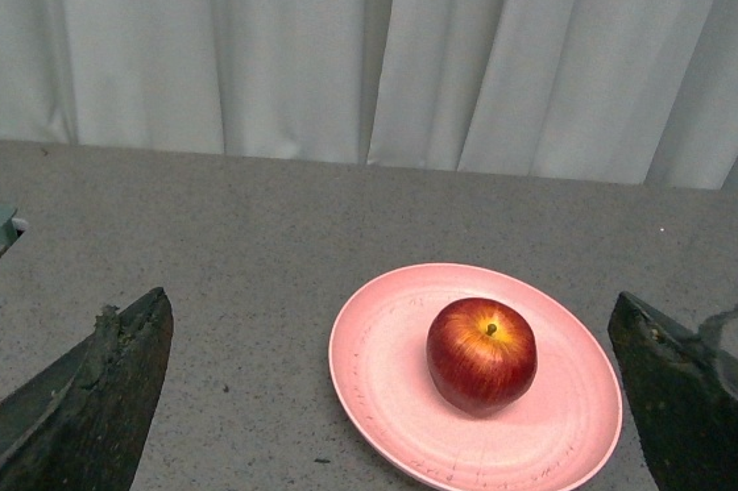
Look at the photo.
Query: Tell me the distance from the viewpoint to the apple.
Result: 36.4 cm.
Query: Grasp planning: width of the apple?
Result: 7.9 cm.
